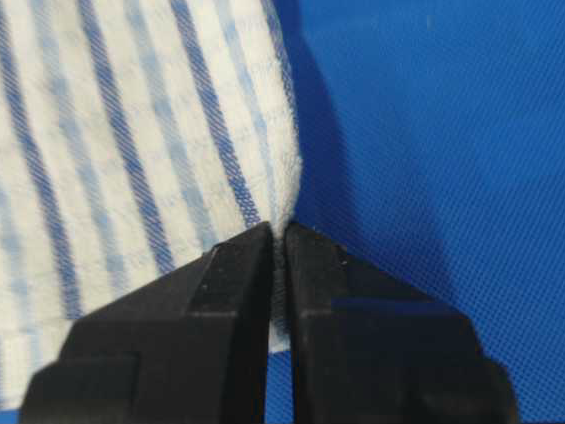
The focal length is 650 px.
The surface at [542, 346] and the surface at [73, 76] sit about 143 mm from each other.
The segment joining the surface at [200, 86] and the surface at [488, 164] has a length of 80 mm.
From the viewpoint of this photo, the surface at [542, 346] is 162 mm away.
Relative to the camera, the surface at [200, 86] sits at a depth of 180 mm.
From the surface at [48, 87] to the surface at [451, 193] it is 113 mm.
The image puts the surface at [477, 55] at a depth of 176 mm.
